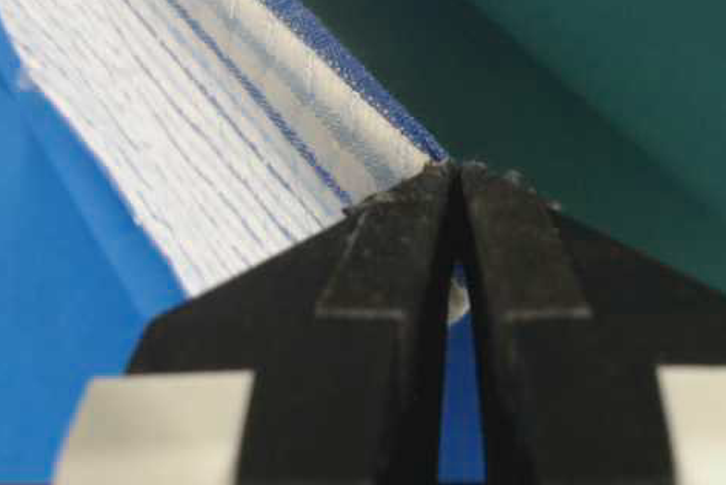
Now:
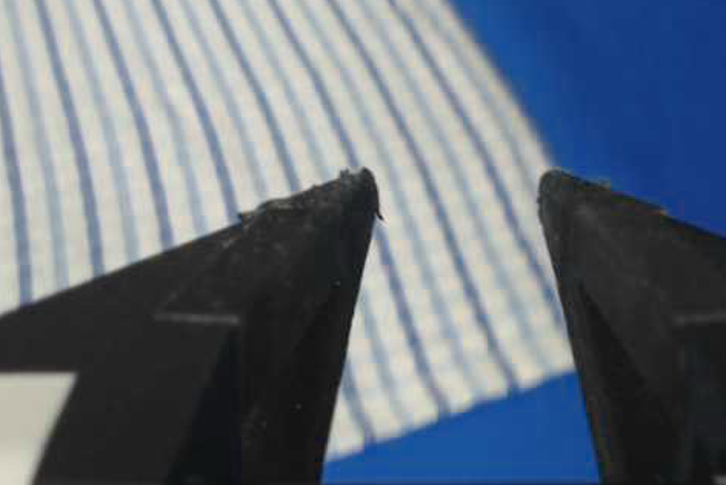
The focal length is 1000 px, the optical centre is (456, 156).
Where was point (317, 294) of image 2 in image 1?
on the gripper
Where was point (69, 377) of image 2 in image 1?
on the gripper
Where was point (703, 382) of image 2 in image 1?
on the gripper
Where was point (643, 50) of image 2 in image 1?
hidden
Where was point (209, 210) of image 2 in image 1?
out of view
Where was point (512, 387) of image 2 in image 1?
out of view
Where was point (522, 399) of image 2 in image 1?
out of view
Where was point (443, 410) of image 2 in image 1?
out of view
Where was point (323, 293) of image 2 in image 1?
on the gripper
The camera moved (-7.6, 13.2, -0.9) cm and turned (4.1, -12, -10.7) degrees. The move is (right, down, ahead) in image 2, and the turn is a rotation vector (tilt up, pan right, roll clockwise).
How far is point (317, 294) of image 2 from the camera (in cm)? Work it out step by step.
Same point in image 1: it moves with the camera, so can't triangulate
Estimated depth ≈ 12.2 cm
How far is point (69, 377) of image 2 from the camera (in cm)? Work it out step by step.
Same point in image 1: it moves with the camera, so can't triangulate
Estimated depth ≈ 7.9 cm
